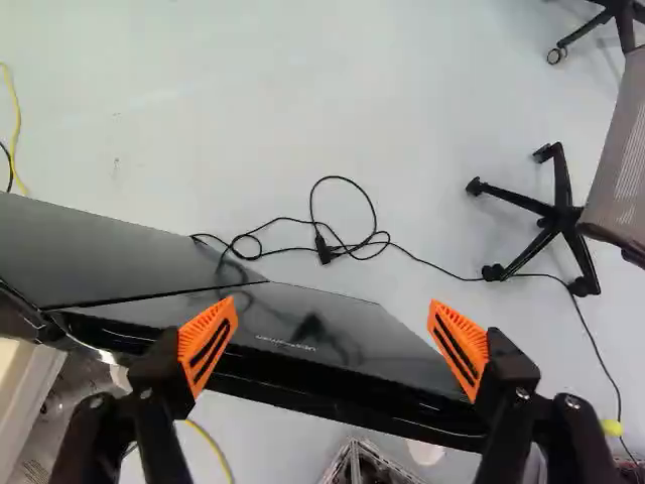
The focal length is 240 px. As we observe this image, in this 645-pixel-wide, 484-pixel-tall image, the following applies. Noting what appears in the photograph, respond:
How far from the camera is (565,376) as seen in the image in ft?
3.191

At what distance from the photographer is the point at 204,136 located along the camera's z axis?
1109mm

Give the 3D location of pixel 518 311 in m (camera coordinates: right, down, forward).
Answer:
(0.786, 0.245, 1.004)

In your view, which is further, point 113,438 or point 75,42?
point 75,42

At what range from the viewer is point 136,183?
1.099m

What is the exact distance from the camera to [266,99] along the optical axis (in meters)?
1.119

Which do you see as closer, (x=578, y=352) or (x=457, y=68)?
(x=578, y=352)

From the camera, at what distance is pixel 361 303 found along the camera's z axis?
876 millimetres

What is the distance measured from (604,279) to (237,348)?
1.492 metres

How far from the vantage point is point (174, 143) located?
3.642 feet

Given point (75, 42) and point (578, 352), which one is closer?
point (578, 352)

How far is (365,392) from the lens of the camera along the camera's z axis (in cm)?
22.4

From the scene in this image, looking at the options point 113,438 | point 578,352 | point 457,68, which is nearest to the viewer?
point 113,438

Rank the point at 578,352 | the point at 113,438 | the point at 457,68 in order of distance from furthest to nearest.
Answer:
the point at 457,68 > the point at 578,352 > the point at 113,438

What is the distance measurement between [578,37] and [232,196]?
67.73 inches

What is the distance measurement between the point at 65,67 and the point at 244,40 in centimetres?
96.2

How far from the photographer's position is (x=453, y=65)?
43.97 inches

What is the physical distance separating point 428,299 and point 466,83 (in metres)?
1.020

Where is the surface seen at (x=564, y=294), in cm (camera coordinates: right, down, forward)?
(99.4, 17.9, 100.7)

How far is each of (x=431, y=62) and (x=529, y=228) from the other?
0.889 metres

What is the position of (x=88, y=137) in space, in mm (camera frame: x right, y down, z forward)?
(-1181, -559, 1129)

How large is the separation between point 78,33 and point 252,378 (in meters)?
2.055

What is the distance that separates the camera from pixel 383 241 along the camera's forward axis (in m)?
1.044
